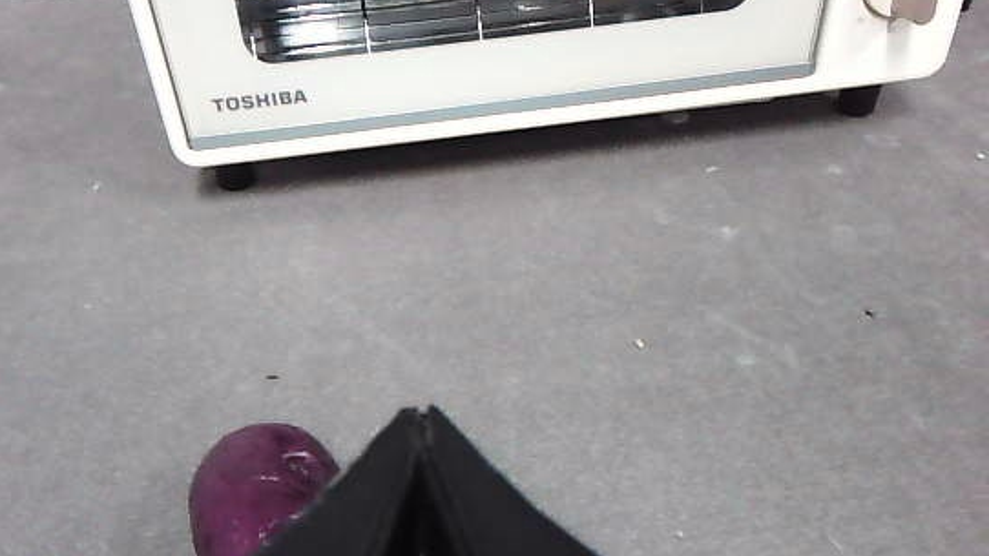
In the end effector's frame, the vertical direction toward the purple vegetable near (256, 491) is down.
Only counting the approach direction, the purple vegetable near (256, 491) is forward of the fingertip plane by 2.8 inches.
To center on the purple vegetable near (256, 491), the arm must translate left.
